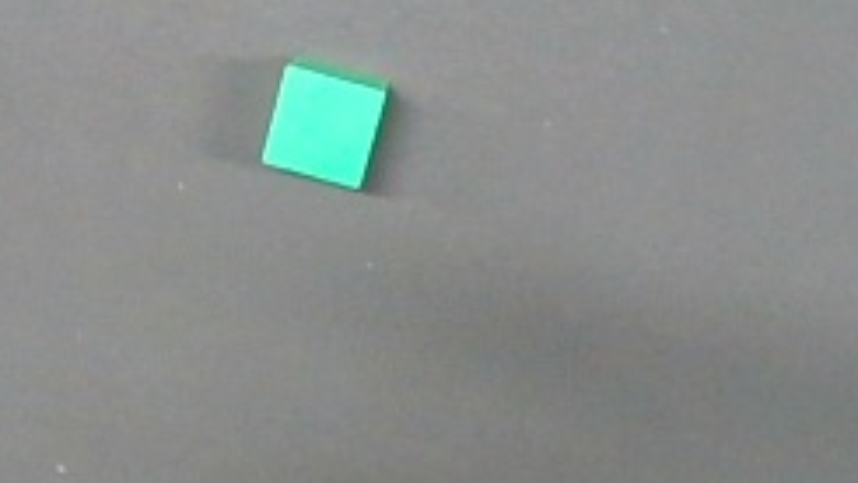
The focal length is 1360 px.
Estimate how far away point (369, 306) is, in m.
0.516
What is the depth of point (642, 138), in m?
0.493
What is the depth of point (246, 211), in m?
0.510
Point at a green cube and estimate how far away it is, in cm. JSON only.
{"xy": [330, 127], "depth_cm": 48.9}
